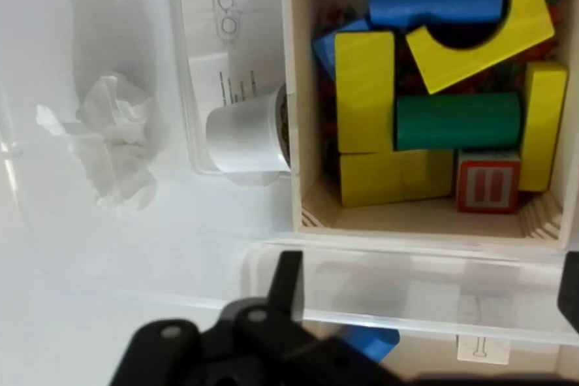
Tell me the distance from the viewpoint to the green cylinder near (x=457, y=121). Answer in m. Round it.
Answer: Maybe 0.24 meters.
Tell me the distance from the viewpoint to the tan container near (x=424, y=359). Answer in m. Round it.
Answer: Maybe 0.34 meters.
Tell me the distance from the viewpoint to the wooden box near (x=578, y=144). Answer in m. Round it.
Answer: Maybe 0.21 meters.
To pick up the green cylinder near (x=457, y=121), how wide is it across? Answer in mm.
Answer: My estimate is 27 millimeters.
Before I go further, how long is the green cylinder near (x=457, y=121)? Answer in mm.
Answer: Roughly 63 millimeters at its longest.
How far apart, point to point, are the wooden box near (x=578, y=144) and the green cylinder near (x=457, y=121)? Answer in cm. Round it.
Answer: They're about 6 centimeters apart.
